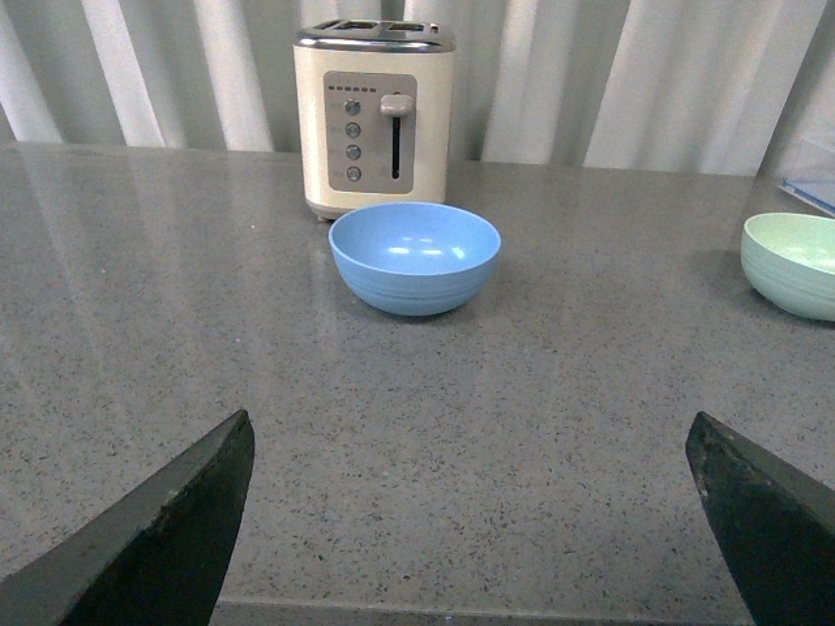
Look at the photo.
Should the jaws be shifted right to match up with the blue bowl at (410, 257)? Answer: No
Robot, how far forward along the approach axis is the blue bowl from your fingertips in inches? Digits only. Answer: 13.7
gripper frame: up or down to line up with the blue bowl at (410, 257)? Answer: down
